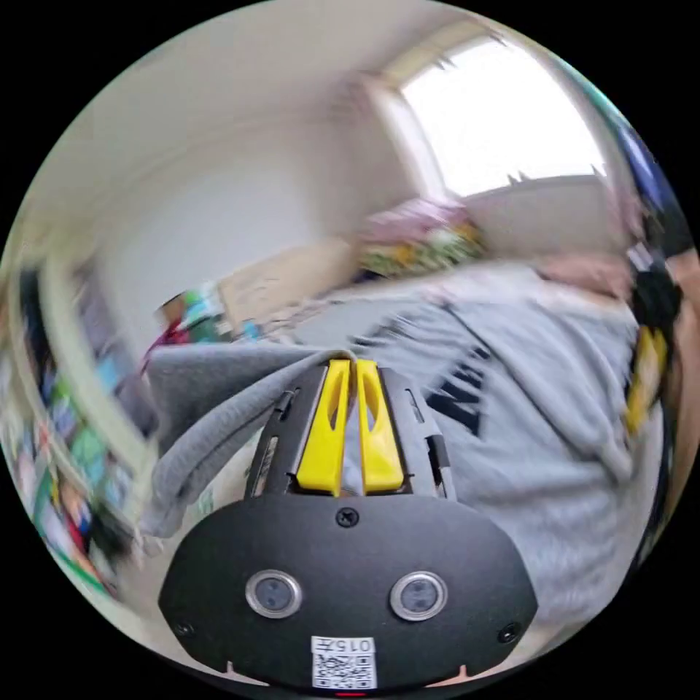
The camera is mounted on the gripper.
Looking through the camera, the spot at pixel (389, 358) is about 46.8 centimetres away.
